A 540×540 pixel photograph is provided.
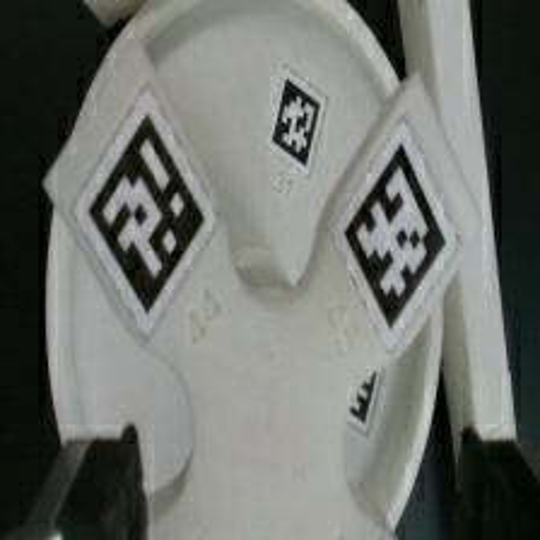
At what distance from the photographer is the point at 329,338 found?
100mm

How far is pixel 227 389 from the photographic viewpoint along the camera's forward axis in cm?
9.9

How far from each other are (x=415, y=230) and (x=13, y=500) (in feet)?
0.720

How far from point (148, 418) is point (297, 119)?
0.120m

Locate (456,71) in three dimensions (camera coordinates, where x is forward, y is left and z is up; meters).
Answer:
(0.182, -0.087, 0.052)

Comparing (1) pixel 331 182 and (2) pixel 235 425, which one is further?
(1) pixel 331 182

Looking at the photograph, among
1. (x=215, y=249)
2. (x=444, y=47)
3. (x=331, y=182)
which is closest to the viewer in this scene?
(x=215, y=249)

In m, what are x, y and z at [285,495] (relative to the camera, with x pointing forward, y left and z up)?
(0.102, -0.003, -0.035)

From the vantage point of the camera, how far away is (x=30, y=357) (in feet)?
0.656

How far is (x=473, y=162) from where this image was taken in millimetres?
186

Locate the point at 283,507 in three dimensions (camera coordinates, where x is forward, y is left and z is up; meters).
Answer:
(0.102, -0.003, -0.036)

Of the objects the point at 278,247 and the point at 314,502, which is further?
the point at 278,247

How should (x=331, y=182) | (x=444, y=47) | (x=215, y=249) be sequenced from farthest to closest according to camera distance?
(x=331, y=182) → (x=444, y=47) → (x=215, y=249)

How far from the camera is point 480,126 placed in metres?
0.185

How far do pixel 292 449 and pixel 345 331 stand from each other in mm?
23

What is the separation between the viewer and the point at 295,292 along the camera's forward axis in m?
0.100

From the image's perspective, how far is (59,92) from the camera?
192 millimetres

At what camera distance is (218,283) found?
0.096 metres

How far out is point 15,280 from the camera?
19.7cm

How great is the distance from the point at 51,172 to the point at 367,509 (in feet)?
0.313

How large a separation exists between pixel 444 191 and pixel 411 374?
0.125m

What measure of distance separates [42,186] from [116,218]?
13.1cm

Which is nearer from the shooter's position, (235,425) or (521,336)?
(235,425)
